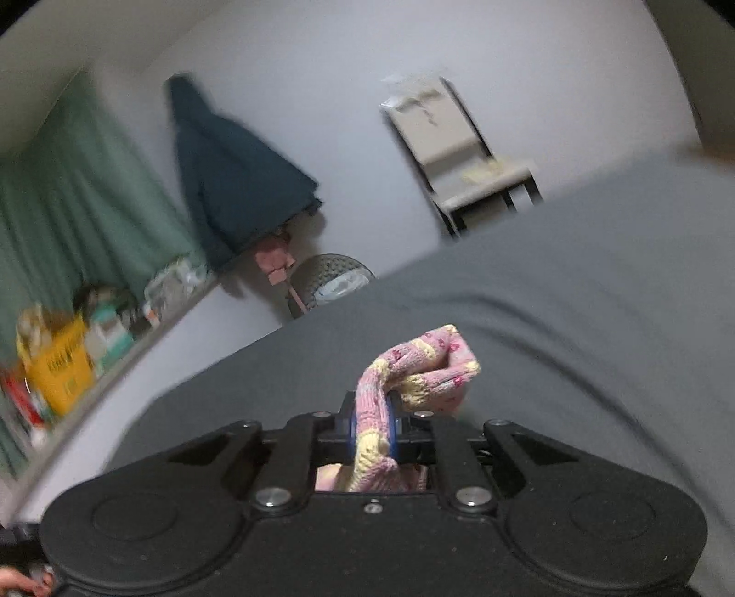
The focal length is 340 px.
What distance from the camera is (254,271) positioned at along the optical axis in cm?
177.2

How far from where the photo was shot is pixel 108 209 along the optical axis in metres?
1.124

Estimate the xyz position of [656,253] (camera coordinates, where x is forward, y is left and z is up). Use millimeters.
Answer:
(269, -298, 70)

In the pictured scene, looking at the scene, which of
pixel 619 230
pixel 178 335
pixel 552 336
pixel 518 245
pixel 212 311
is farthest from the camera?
pixel 212 311

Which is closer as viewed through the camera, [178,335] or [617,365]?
[617,365]

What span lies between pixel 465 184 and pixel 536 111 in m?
0.697

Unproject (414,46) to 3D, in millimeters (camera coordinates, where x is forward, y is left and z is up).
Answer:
(1283, -191, 1334)

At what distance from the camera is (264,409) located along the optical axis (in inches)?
17.00

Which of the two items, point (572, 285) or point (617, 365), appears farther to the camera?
point (572, 285)

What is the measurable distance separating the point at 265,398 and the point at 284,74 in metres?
1.622

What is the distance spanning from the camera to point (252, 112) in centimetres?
142.4

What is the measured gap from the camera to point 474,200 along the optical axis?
46.29 inches

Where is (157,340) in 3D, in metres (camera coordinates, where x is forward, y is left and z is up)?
(0.971, 0.722, -0.070)

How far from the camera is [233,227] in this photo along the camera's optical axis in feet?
4.220

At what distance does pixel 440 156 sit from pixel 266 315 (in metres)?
1.168

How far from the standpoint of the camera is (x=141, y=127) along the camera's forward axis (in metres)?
1.176

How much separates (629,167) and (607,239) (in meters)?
0.326

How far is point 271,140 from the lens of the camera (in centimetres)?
150.0

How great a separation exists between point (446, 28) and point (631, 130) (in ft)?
3.996

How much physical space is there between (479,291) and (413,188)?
1368 millimetres

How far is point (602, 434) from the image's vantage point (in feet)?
0.562

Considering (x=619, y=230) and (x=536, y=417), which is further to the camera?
(x=619, y=230)

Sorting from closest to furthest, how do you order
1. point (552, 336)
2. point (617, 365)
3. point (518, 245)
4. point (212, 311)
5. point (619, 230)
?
1. point (617, 365)
2. point (552, 336)
3. point (619, 230)
4. point (518, 245)
5. point (212, 311)
